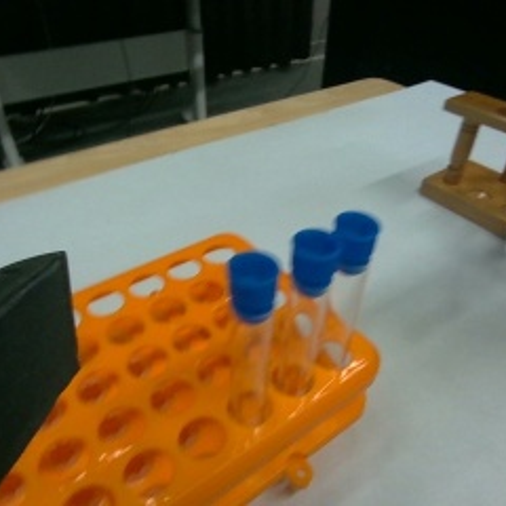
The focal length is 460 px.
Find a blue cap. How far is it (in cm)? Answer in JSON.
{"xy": [317, 247], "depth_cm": 15.1}
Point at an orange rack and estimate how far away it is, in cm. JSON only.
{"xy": [140, 441], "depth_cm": 17.1}
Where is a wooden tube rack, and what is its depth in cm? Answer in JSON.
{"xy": [471, 188], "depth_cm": 38.2}
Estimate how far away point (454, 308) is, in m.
0.29
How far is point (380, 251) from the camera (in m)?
0.34
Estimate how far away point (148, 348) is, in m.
0.21
